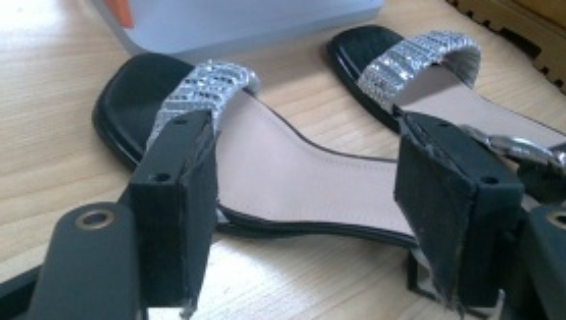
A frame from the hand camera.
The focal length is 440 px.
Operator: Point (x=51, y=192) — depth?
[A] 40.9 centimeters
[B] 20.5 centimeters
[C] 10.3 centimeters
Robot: [B] 20.5 centimeters
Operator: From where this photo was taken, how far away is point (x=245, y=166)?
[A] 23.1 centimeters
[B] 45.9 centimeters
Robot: [A] 23.1 centimeters
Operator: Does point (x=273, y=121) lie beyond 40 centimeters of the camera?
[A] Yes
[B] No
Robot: [B] No
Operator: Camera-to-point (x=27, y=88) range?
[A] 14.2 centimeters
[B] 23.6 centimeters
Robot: [B] 23.6 centimeters
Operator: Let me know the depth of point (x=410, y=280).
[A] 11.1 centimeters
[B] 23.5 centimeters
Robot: [B] 23.5 centimeters
